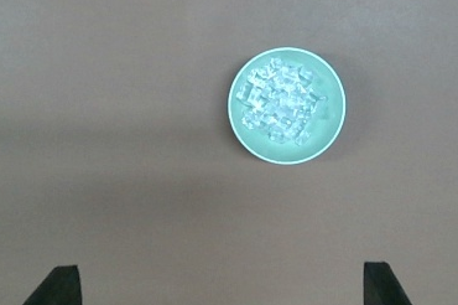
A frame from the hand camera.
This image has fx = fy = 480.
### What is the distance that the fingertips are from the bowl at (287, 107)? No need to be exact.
42 cm

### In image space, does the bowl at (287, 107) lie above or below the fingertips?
above

